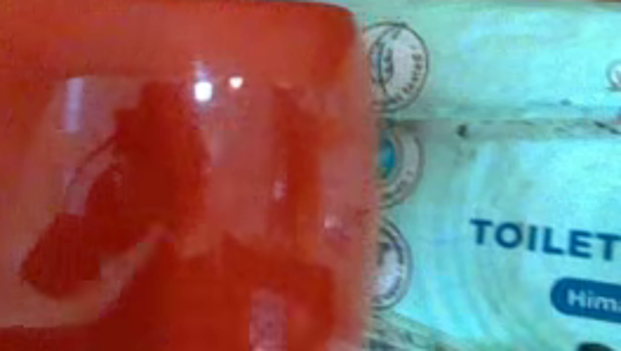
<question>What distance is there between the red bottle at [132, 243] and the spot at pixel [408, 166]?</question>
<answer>6.2 centimetres</answer>
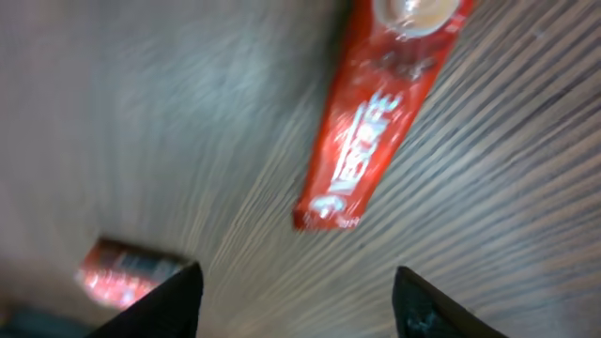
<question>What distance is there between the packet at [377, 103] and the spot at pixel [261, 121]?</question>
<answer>4.6 centimetres</answer>
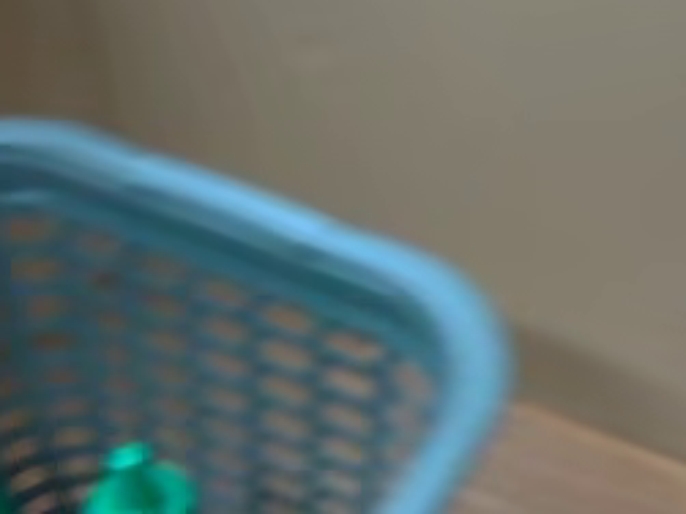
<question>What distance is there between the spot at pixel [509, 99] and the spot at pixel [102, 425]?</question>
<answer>29.4 centimetres</answer>
